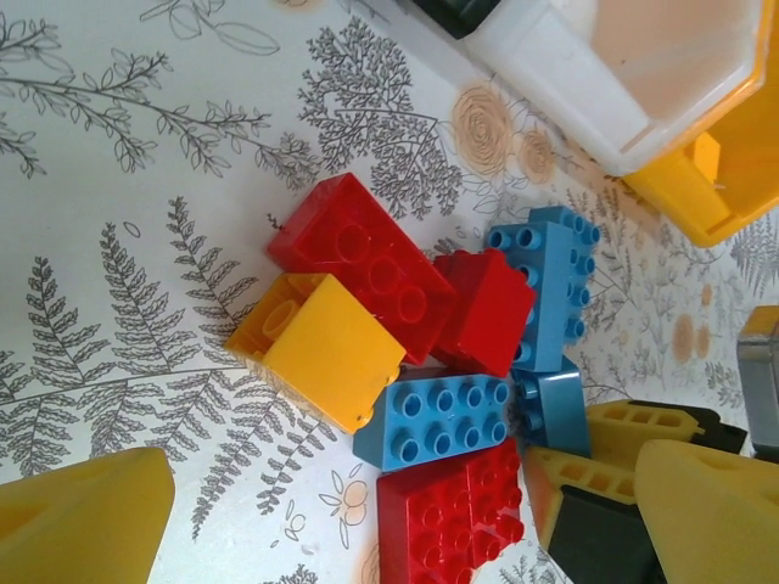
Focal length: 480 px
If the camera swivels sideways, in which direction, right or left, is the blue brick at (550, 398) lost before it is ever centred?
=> left
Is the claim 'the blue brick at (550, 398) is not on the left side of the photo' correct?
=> yes
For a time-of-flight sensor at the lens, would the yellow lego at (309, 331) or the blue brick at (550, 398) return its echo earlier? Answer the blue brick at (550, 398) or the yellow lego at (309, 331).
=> the yellow lego
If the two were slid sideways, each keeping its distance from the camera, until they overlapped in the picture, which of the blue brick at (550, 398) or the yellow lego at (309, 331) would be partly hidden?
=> the blue brick
